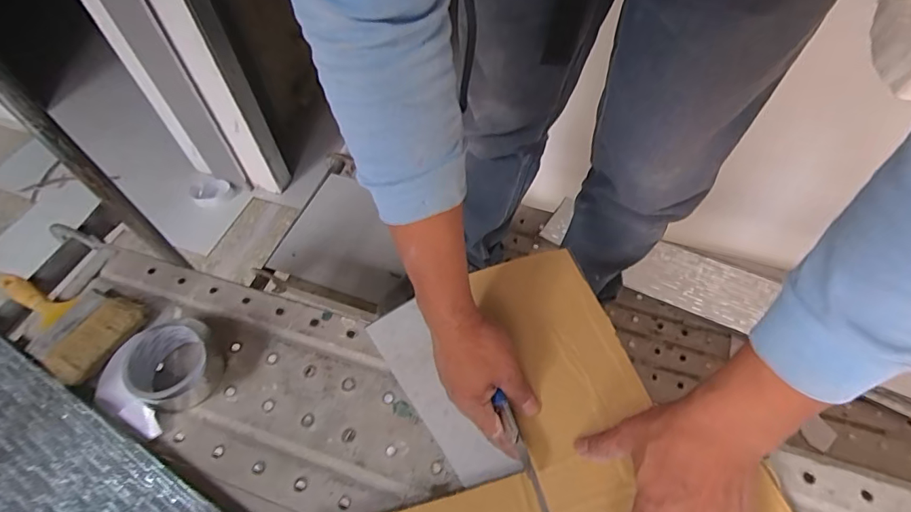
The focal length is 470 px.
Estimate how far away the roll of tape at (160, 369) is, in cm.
51.3
